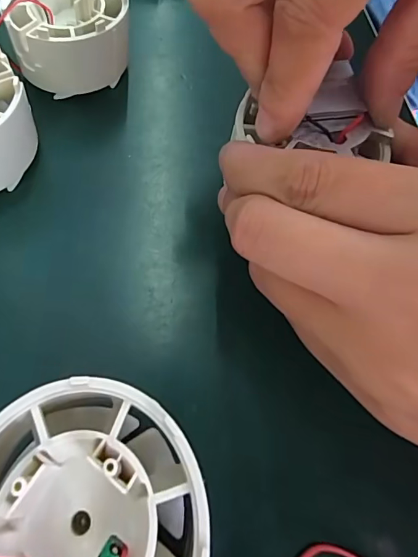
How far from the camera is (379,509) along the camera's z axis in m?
0.142

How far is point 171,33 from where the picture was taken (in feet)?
0.652

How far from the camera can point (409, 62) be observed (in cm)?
11.1

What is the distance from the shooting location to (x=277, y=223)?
105mm

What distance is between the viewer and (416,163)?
13.5 cm

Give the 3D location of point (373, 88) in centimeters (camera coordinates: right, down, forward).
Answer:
(4.9, -5.8, 12.0)

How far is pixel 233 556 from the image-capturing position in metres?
0.133

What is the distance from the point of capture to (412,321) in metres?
0.094

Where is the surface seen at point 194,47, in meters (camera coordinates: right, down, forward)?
(-0.007, -0.122, 0.198)

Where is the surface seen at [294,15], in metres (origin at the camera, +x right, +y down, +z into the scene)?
(0.020, -0.062, 0.088)

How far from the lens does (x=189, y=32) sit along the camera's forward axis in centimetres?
20.0

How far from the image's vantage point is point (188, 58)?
0.634ft
